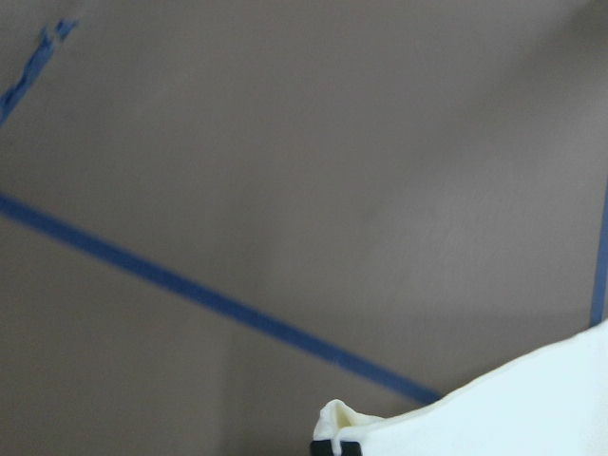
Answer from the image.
> Which of the two, the surface at <251, 129> or the surface at <63, 313>, is further from the camera?
the surface at <251, 129>
> From this vantage point, how far off is the surface at <83, 144>?
about 24.9 centimeters
> Estimate the camera's range to the surface at <299, 64>.
about 29.6 centimeters
> Checking: how far is the surface at <161, 63> from my camera right now?
about 27.4 centimeters
> Could you estimate how far the surface at <367, 398> is from the camera?
about 24.6 centimeters
> In this picture, how far from the camera is the surface at <59, 129>?
about 24.8 centimeters
